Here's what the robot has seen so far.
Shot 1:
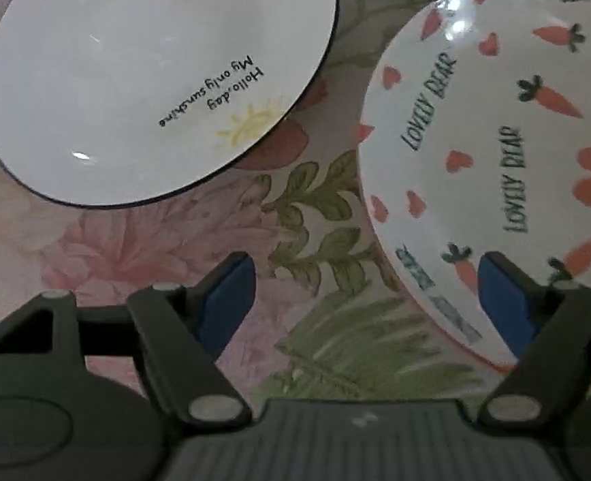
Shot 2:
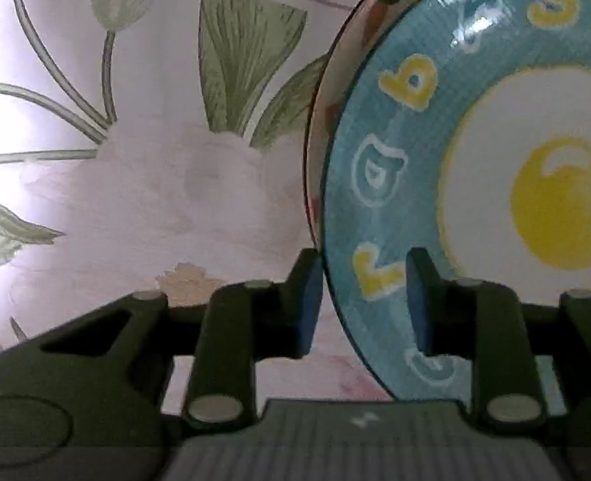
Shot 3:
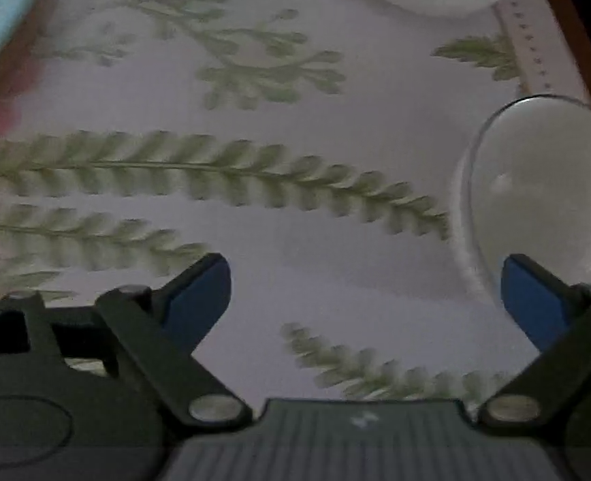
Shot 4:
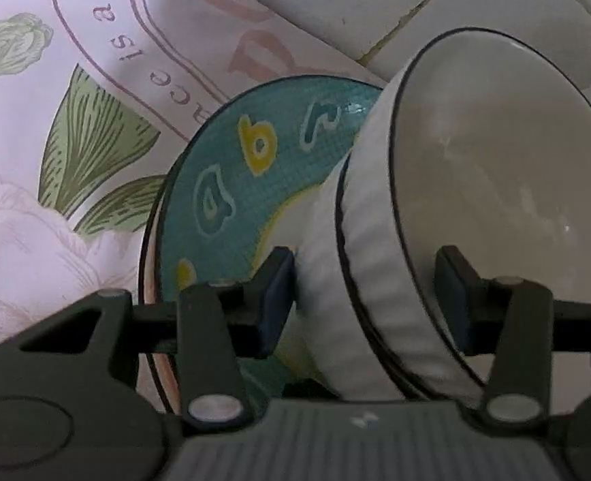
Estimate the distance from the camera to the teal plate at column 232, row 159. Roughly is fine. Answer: 181 millimetres.
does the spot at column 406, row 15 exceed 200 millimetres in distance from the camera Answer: Yep.
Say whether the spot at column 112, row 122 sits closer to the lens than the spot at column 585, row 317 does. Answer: Nope.
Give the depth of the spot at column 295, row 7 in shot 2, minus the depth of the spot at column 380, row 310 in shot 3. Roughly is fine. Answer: -57 millimetres.
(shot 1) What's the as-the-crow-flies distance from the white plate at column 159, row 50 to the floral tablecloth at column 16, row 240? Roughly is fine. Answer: 125 millimetres.
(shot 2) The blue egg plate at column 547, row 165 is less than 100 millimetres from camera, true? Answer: Nope.
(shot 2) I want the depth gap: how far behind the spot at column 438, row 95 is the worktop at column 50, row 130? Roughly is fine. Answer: 29 millimetres.
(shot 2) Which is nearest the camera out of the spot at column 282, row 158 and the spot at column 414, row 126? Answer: The spot at column 414, row 126.
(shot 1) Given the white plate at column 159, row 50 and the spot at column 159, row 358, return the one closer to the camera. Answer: The spot at column 159, row 358.
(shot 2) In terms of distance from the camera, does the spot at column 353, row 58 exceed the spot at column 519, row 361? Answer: Yep.
